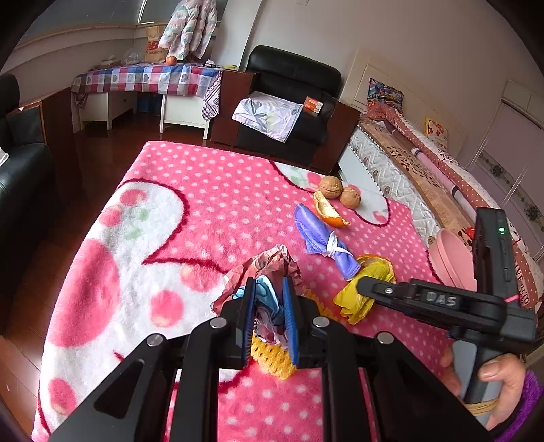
In this picture, how far from the camera is the spot at pixel (306,308)?
1: 9cm 2: 5cm 3: 3cm 4: 16cm
1
Let me know the depth of the spot at pixel (176,347).
1: 7cm 2: 4cm
1
Is it the spot at pixel (173,232) or the spot at pixel (222,100) that's farther from the camera?
1: the spot at pixel (173,232) 2: the spot at pixel (222,100)
2
